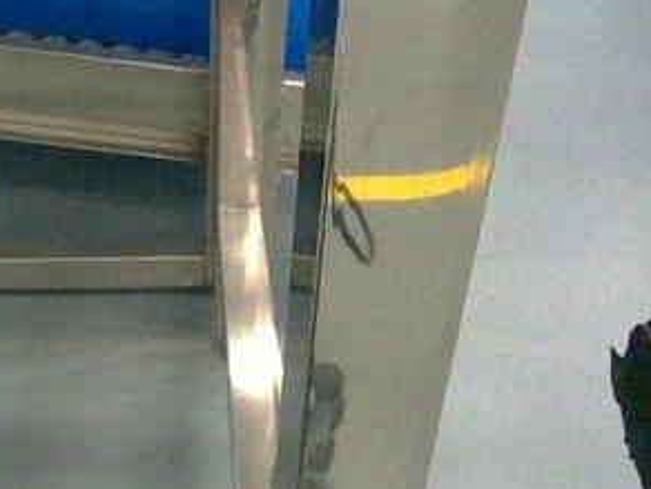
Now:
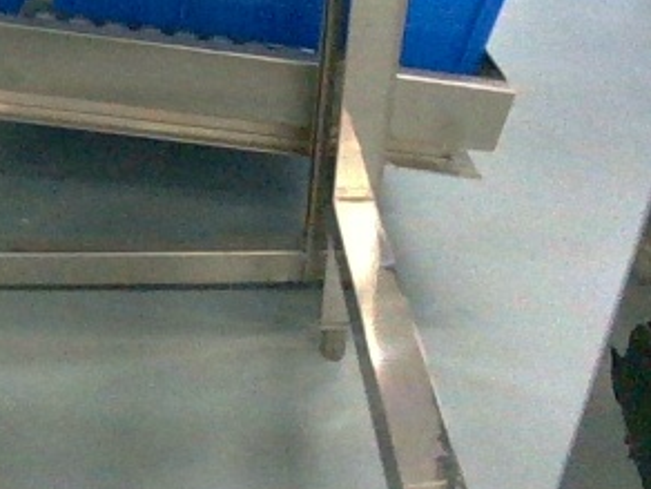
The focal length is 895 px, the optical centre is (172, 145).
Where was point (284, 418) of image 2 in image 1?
[179, 422]
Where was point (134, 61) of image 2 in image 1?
[33, 69]
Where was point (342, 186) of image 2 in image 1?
[226, 193]
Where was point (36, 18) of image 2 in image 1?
out of view
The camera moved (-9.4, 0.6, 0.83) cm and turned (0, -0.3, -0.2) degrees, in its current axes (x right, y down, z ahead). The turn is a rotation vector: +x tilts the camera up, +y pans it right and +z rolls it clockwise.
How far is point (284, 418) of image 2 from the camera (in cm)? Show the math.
Match in image 1: (179, 422)
Lens distortion: small
Without the rotation = (179, 422) rotated by (0, 0.3, 0.2) degrees = (183, 422)
Disparity in x = 183 - 284 = -101 px
Pixels from centre = 183 - 172 = 11 px
Depth = (focal length × move right - pixels from centre × move ahead) / disparity = (895 × (-9.4) - 11 × 0.83) / (-101) = (-8413 - 9.13) / (-101) = -8422.13 / (-101) = 83.4 cm
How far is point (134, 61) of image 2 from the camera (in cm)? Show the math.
Match in image 1: (33, 69)
Lens distortion: small
Without the rotation = (33, 69) rotated by (0, 0.3, 0.2) degrees = (38, 69)
Disparity in x = 38 - 134 = -96 px
Pixels from centre = 38 - 172 = -134 px
Depth = (focal length × move right - pixels from centre × move ahead) / disparity = (895 × (-9.4) - (-134) × 0.83) / (-96) = (-8413 - (-111.22)) / (-96) = -8301.78 / (-96) = 86.5 cm
